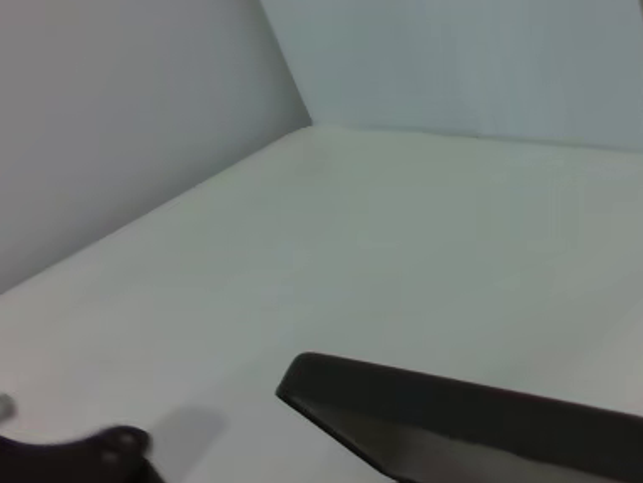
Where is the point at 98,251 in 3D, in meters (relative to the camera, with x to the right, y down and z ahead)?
(-0.166, 0.007, 0.774)

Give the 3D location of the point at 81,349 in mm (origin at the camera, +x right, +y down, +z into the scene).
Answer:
(-141, 63, 614)

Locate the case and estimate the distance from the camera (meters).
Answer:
[588, 441], 0.242 meters

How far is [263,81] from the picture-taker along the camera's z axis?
892mm

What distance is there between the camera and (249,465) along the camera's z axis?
1.423 feet

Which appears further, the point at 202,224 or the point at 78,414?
the point at 202,224

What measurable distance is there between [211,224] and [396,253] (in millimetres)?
204

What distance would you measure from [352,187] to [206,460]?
283 mm

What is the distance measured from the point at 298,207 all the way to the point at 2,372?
0.212 m

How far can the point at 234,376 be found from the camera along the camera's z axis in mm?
508

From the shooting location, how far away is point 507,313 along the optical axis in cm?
46.6

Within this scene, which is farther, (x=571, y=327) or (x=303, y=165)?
(x=303, y=165)

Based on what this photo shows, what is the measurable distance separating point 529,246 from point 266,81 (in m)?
0.433

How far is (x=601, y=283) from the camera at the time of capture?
0.458 metres

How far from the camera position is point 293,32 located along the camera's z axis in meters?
0.810

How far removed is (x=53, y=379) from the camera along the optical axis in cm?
58.9

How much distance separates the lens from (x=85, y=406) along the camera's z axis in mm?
542

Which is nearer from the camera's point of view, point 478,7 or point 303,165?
point 478,7
